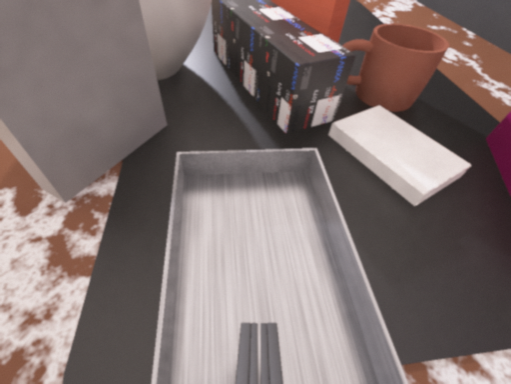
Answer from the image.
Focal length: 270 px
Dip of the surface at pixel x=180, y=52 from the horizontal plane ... 57°
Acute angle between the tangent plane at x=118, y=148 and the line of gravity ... 0°
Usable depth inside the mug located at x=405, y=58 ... 2.4 inches
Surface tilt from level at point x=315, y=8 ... 90°
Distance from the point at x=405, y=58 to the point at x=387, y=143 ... 3.5 inches
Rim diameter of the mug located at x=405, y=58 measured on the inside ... 2.6 inches
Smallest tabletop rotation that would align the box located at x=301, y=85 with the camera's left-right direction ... 63°
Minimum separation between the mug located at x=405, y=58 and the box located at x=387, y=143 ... 0.8 inches
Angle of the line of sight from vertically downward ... 40°
